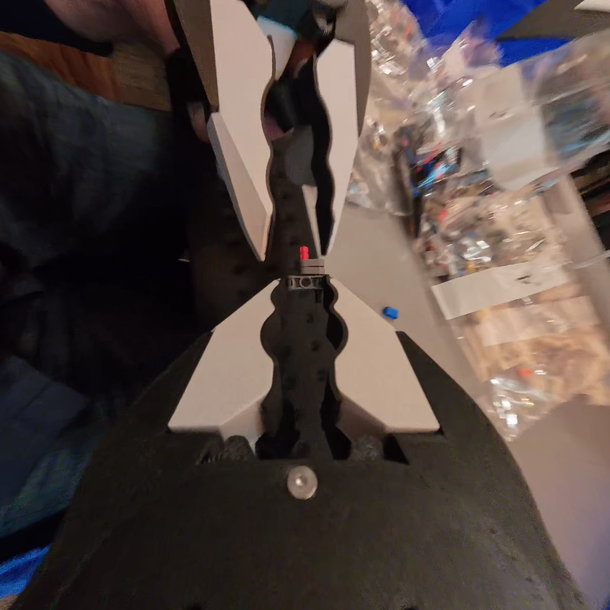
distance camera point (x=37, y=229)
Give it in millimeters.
232

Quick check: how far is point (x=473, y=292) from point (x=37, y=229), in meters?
0.434

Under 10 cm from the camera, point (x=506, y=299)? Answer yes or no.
no

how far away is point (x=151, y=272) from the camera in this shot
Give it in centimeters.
36.6

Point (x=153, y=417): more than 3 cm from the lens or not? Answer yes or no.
yes

